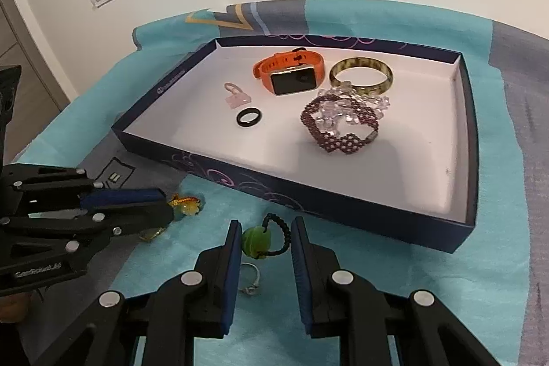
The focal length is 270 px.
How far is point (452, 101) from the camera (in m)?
0.193
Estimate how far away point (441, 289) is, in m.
0.107
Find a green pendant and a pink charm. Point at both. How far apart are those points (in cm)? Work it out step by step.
Green pendant: pixel (257, 239), depth ≈ 12.1 cm
Pink charm: pixel (237, 98), depth ≈ 26.2 cm
Difference across the image ≈ 10.1 cm
Depth difference = 26.2 − 12.1 = 14.1 cm
Distance = √(difference across the image² + depth difference²) = √(10.1² + 14.1²) = 17.3 cm
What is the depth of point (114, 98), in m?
0.367
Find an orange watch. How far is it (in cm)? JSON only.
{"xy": [298, 70], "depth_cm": 23.1}
